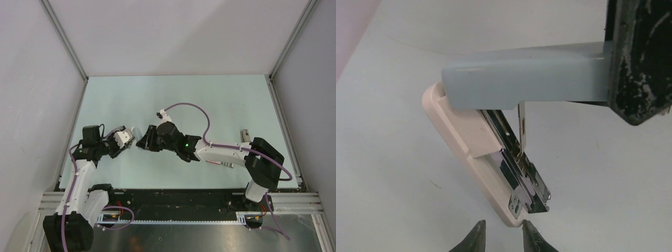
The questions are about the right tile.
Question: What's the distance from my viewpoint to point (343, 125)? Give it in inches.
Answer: 14.4

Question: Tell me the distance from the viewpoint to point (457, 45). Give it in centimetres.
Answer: 27.4

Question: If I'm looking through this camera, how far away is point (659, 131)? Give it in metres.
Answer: 0.190

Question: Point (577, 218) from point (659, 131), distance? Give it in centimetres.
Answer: 12.2

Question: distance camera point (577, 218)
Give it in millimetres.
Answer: 222

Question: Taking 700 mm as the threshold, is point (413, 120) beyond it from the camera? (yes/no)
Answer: no

